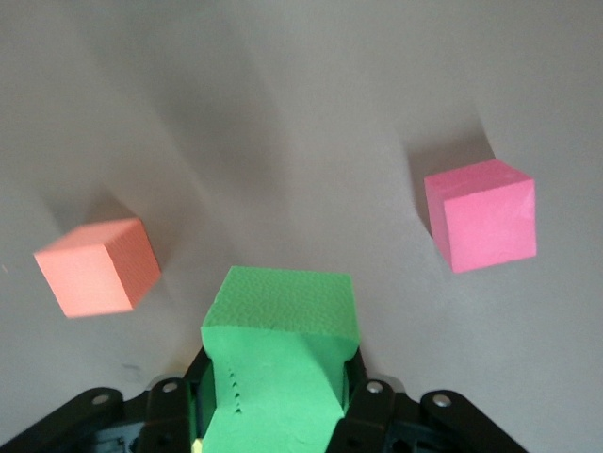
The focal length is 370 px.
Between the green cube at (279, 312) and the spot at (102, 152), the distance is 0.256 m.
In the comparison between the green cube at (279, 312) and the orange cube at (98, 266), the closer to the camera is the green cube.
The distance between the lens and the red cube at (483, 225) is 0.252 m.
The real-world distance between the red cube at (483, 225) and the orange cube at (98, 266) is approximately 0.291 m.
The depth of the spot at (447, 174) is 0.293 m.
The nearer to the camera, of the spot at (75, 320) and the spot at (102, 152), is the spot at (102, 152).
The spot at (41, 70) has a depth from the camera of 0.286 m.
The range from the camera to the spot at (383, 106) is 0.281 m.
